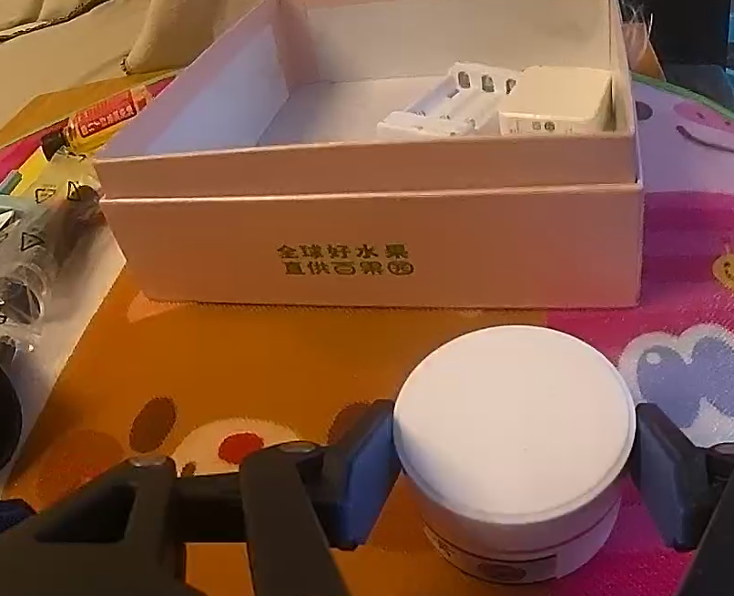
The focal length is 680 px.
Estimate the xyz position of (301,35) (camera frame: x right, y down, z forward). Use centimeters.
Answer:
(-4.4, -15.5, 38.6)

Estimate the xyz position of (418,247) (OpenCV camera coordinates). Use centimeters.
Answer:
(1.7, -1.7, 22.4)

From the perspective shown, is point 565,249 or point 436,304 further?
point 436,304

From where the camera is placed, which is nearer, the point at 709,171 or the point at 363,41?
the point at 709,171

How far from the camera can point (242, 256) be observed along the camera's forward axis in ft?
0.818

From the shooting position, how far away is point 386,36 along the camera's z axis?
0.374 meters

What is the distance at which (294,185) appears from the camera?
222 millimetres

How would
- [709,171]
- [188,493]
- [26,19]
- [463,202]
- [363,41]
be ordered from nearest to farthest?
1. [188,493]
2. [463,202]
3. [709,171]
4. [363,41]
5. [26,19]

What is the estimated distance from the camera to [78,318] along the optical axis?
0.288 m

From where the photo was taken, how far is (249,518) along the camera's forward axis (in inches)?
3.13

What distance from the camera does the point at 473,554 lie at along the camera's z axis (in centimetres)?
11.9

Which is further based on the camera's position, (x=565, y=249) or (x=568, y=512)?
(x=565, y=249)

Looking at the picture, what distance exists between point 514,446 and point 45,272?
0.261m

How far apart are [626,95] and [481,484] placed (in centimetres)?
14.7

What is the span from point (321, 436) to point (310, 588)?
0.490ft

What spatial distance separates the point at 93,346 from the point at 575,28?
290 millimetres

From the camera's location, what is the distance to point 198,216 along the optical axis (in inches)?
9.49

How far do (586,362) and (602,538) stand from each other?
0.036 metres

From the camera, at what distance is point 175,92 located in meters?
0.290

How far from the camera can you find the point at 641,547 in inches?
6.21

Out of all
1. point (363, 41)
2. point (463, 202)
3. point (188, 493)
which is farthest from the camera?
point (363, 41)

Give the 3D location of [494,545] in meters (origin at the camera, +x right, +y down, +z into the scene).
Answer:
(0.021, 0.044, 0.112)

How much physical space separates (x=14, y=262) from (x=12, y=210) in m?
0.061
